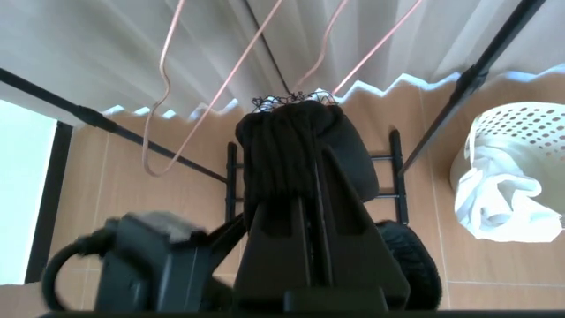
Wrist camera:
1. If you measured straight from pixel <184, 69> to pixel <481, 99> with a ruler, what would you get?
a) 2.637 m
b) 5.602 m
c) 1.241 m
c)
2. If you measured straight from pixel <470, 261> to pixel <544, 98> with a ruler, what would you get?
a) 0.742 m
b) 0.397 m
a)
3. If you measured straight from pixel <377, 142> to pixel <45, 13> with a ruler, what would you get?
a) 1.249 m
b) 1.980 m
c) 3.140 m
a)
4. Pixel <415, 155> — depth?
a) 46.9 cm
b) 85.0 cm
b)
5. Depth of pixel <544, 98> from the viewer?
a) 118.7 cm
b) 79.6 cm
a)
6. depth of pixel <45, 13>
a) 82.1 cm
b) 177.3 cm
a)
